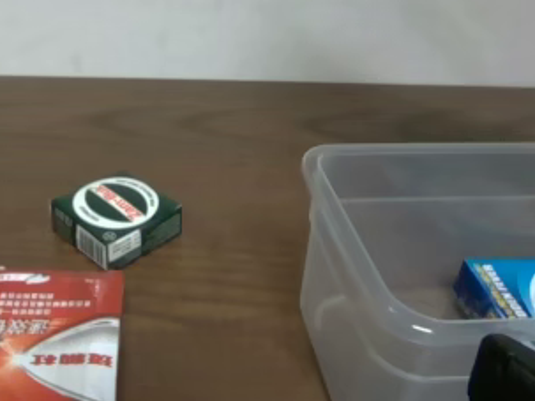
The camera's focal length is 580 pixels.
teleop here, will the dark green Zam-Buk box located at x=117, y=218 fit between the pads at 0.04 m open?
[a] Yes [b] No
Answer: b
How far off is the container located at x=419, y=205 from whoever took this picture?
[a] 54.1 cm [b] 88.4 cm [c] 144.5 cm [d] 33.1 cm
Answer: d
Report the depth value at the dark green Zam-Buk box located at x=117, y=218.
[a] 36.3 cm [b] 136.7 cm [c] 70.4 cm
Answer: a
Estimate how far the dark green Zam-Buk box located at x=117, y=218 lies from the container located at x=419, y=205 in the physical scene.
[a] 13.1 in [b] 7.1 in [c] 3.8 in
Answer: b
